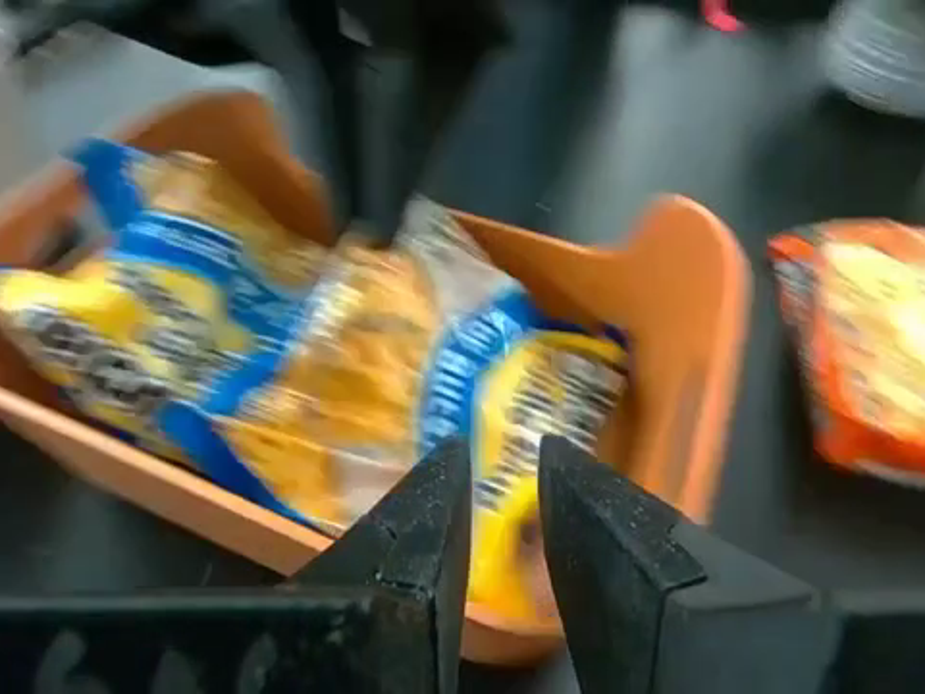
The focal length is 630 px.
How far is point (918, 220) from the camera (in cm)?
31.2
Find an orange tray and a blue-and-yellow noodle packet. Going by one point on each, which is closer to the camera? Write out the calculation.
Orange tray: pixel (663, 286), depth ~ 19.9 cm
Blue-and-yellow noodle packet: pixel (128, 330), depth ~ 16.9 cm
Depths: 16.9 < 19.9
Answer: blue-and-yellow noodle packet
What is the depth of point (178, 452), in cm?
17.4
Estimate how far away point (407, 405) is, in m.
0.181
